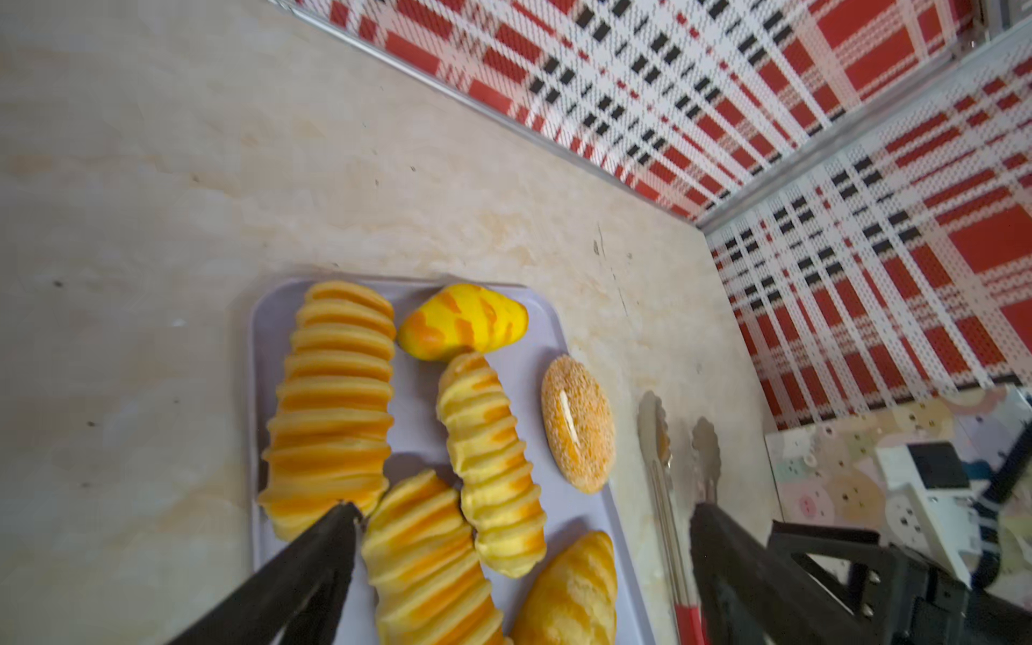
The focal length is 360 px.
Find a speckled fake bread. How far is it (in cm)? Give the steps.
Pixel: (575, 404)
Endpoints: (546, 431), (611, 417)
Size in pixels = sqrt((611 - 546)**2 + (431 - 417)**2) = 66 px
Physical size ~ 5.8 cm
Distance from the camera = focal length * physical size / size in pixels = 360 * 5.8 / 66 = 31.6 cm
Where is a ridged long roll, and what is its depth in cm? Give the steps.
Pixel: (503, 511)
Endpoints: (460, 476), (523, 455)
Size in pixels = sqrt((523 - 460)**2 + (476 - 455)**2) = 66 px
Physical size ~ 4.5 cm
Distance from the camera = focal length * physical size / size in pixels = 360 * 4.5 / 66 = 24.5 cm
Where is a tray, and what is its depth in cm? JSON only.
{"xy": [578, 514], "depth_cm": 32.5}
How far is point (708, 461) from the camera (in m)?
0.47
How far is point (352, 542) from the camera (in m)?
0.10
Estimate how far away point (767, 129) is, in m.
0.64
